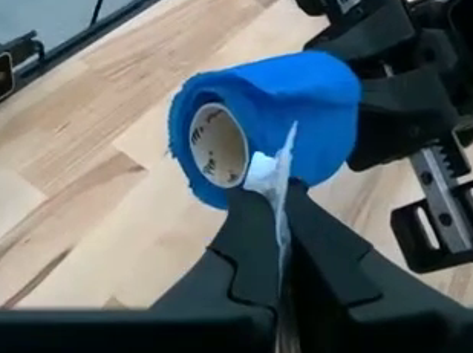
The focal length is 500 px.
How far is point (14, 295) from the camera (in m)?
0.328
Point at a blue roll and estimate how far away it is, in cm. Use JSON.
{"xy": [238, 104], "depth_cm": 15.2}
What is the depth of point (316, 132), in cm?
16.4
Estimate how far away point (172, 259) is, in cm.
37.5
